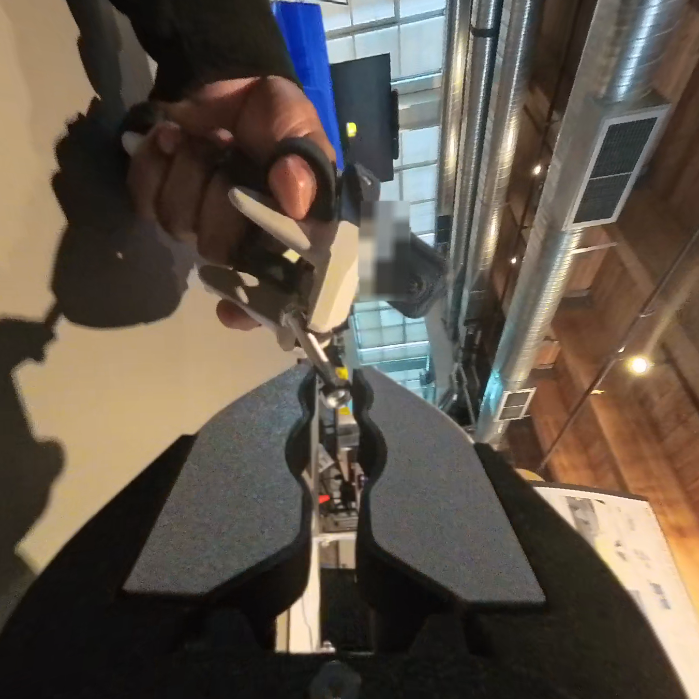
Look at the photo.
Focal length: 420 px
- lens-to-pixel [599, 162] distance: 2.56 meters
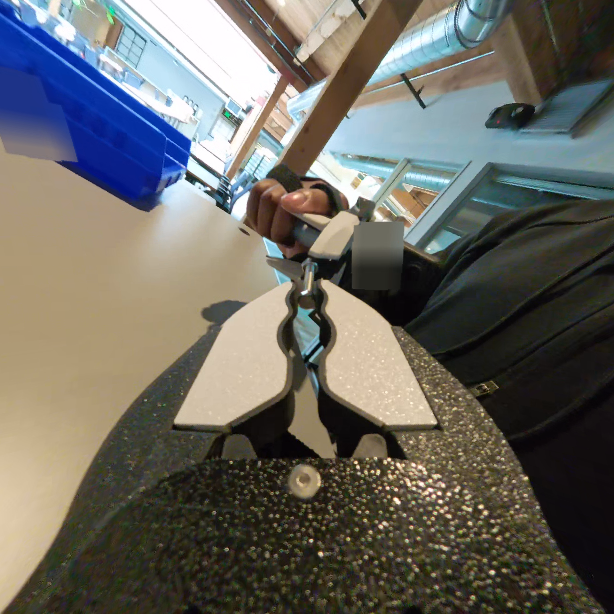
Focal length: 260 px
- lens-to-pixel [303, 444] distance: 0.21 meters
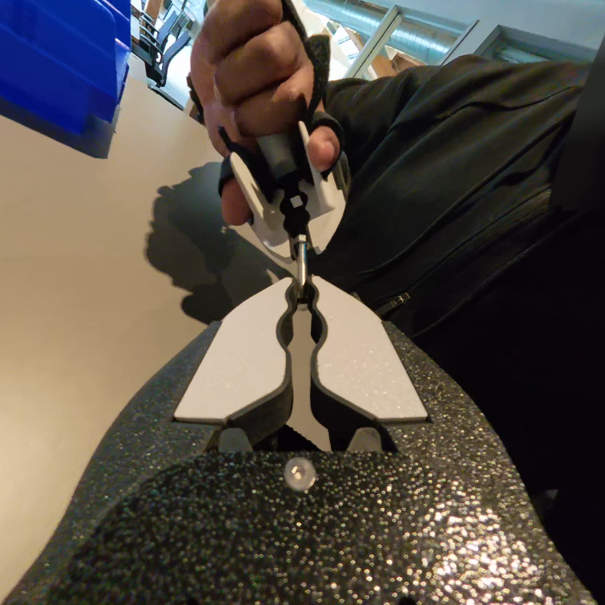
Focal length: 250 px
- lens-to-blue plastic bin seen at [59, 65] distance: 0.20 meters
